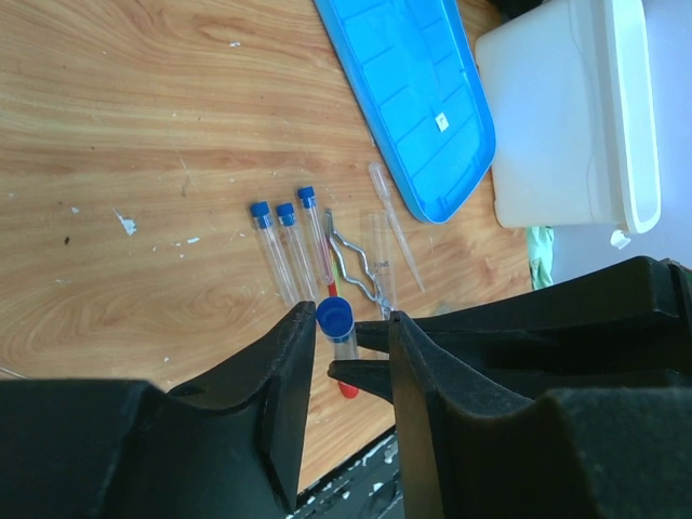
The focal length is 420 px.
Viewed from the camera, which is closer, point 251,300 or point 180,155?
point 180,155

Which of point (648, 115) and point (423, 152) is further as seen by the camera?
point (648, 115)

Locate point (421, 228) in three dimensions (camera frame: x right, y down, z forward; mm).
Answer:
(78, -39, 481)

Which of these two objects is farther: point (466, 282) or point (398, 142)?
point (466, 282)

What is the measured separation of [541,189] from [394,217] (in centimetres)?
25.0

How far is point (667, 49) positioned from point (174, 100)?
705mm

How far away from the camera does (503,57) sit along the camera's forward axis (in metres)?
0.569

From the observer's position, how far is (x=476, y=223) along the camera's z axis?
579 mm

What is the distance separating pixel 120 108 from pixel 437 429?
27.2 cm

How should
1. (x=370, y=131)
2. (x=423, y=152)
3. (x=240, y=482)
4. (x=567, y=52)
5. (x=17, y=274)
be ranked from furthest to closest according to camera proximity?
(x=567, y=52), (x=423, y=152), (x=370, y=131), (x=17, y=274), (x=240, y=482)

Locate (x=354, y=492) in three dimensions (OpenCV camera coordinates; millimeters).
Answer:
(1, 209, 383)

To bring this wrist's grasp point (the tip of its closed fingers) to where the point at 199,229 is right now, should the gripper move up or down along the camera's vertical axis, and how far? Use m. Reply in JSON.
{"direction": "up", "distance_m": 0.041}

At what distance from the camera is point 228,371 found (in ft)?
0.287

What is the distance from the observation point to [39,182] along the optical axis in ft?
0.724

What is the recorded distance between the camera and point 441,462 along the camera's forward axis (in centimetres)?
5.6

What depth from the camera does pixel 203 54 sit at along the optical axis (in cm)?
29.3

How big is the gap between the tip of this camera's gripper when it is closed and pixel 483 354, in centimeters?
6.1

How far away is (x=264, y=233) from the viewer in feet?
1.058

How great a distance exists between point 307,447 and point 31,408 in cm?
34.3

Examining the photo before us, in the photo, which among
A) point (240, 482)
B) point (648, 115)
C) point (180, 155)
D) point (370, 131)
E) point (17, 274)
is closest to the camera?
point (240, 482)

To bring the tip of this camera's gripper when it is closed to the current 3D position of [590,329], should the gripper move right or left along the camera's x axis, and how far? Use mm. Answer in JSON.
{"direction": "right", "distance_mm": 82}

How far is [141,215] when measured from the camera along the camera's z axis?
0.258 m

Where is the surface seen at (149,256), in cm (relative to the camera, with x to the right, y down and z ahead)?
(-12.6, -0.4, 26.1)

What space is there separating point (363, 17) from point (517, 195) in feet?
1.051

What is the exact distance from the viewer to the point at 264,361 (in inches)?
3.64

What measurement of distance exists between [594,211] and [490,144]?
0.161 m

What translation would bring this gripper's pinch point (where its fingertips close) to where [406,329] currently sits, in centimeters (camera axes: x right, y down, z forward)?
(1.6, 0.0, -3.0)
